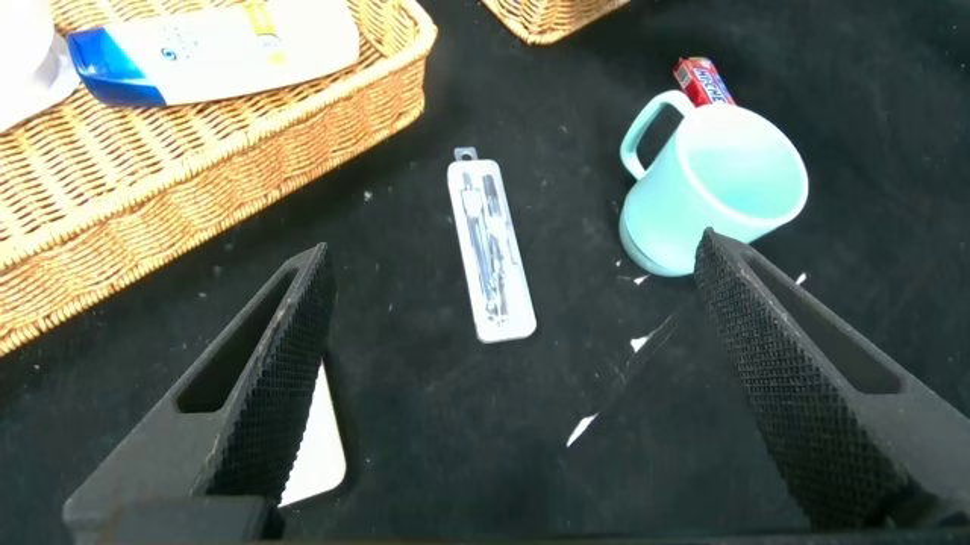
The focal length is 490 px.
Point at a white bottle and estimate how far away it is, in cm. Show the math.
Position in the image: (214, 53)
Endpoints: (80, 75), (357, 30)
Size in the image = √((357 − 80)² + (75 − 30)²) = 281 px
Physical size ≈ 16.4 cm
Depth = focal length × physical size / size in the image = 490 × 16.4 / 281 = 28.6 cm
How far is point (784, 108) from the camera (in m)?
0.433
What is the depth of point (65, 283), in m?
0.246
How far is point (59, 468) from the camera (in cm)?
23.7
